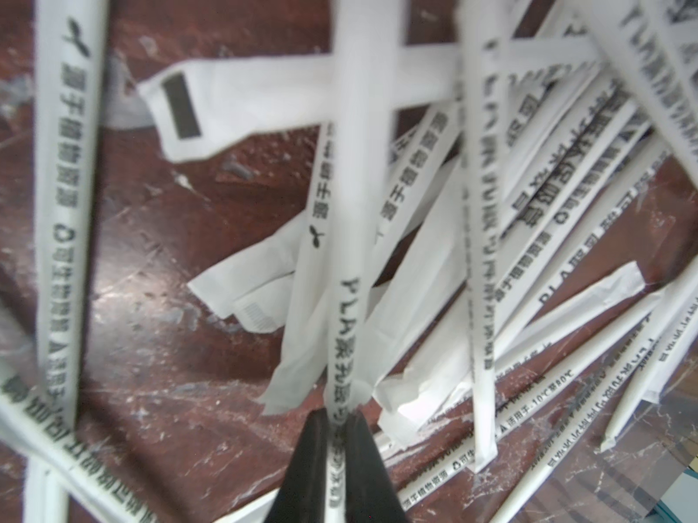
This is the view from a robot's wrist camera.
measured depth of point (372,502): 6.1 centimetres.
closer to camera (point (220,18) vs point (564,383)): Point (220,18).
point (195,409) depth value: 9.8 centimetres.
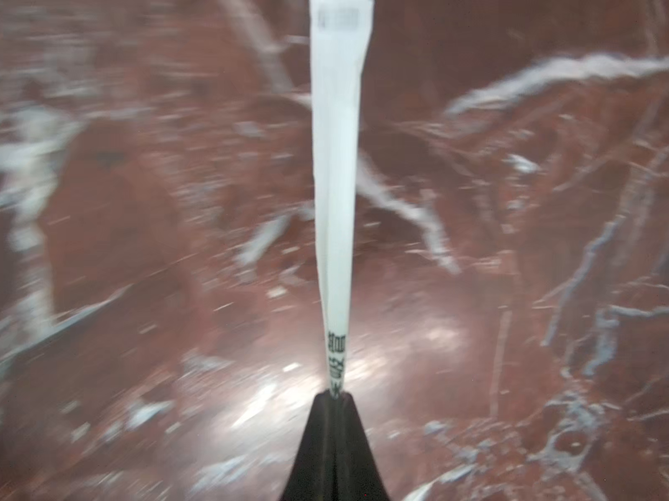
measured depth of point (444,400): 15.9 centimetres.
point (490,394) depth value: 15.9 centimetres.
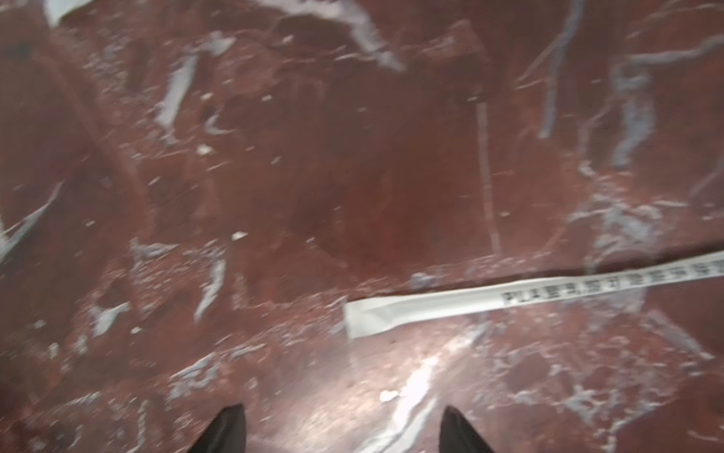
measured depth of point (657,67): 13.5 centimetres.
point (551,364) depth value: 14.8 centimetres.
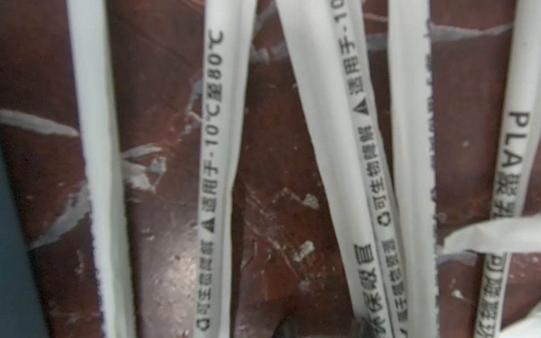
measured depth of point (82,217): 9.6 centimetres.
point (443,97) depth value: 7.6 centimetres.
